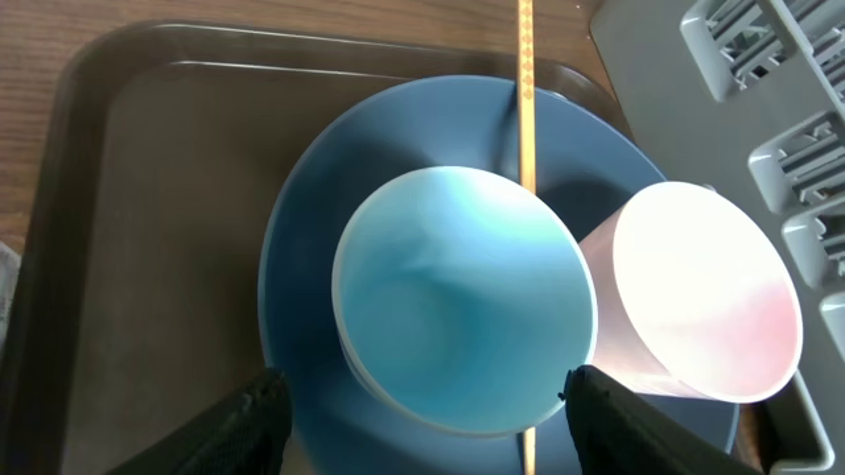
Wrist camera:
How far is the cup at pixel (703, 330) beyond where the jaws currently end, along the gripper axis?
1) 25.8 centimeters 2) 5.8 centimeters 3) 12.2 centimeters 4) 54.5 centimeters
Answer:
2
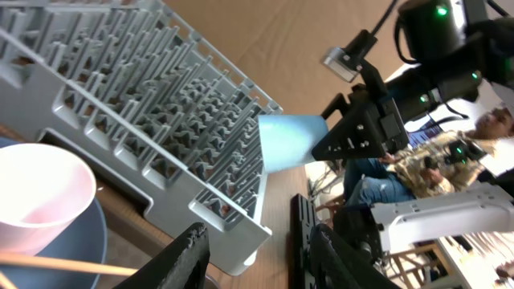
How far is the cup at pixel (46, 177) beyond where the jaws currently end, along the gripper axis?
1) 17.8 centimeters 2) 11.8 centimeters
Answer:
2
